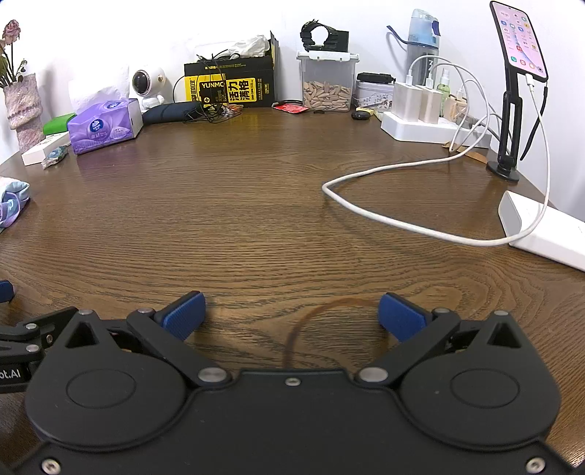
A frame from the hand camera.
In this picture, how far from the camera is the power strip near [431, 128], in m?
about 0.365 m
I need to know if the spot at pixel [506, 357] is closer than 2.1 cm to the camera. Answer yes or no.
no
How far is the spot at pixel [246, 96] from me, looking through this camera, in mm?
about 501 mm
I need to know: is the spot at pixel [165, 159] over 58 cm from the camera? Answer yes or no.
no
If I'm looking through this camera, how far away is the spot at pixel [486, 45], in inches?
about 16.1 in
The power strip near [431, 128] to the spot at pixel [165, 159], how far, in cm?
about 39.1 cm
